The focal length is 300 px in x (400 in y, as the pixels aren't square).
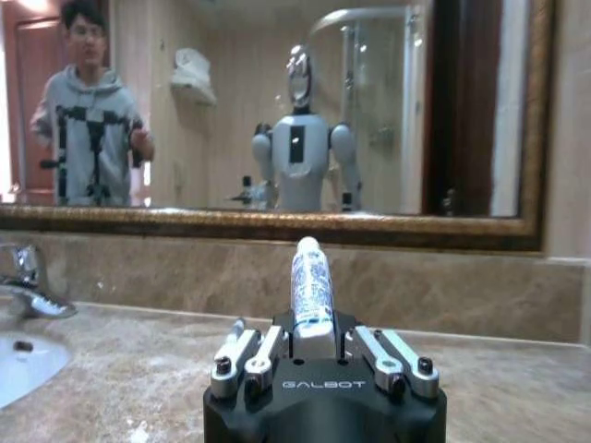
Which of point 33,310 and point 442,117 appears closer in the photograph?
point 33,310

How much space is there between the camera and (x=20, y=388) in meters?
0.421

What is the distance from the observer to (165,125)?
691 mm

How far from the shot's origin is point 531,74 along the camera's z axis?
0.553m

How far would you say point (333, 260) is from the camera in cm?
62.4

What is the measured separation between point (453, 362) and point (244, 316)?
16.27 inches

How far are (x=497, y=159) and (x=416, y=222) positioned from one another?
0.557ft

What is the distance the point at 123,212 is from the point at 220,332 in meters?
0.308

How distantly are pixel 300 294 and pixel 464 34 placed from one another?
67.20 inches

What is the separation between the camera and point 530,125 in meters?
0.556

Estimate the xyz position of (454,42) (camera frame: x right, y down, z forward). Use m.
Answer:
(0.835, -0.743, 1.598)

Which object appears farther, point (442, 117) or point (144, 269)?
point (442, 117)

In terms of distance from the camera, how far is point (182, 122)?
2.227ft

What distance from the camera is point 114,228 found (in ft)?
2.300

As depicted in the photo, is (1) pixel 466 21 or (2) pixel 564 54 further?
(1) pixel 466 21

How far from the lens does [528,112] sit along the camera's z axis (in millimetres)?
557

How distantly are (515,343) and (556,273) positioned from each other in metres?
0.127

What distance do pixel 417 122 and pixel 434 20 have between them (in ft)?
1.456

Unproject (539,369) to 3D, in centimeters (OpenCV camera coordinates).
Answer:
(39.7, 17.5, 49.2)

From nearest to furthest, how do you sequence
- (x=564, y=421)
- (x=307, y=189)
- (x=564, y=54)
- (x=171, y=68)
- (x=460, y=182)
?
1. (x=564, y=421)
2. (x=564, y=54)
3. (x=171, y=68)
4. (x=307, y=189)
5. (x=460, y=182)

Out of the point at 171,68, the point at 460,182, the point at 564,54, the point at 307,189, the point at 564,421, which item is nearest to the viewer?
the point at 564,421

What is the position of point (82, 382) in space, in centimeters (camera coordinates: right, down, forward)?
(-31.3, 16.8, 43.3)

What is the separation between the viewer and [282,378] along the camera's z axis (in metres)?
0.130
